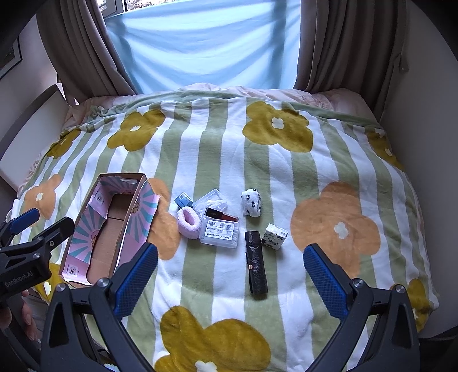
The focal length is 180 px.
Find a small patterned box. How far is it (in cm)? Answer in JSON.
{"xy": [274, 235], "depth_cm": 35.6}
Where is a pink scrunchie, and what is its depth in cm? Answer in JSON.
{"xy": [187, 222], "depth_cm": 40.6}
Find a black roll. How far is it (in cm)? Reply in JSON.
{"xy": [256, 262], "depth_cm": 35.8}
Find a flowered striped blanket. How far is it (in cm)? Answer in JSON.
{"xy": [217, 160], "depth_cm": 51.1}
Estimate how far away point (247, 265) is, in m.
0.373
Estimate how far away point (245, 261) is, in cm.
37.9
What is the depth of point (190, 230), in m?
0.379
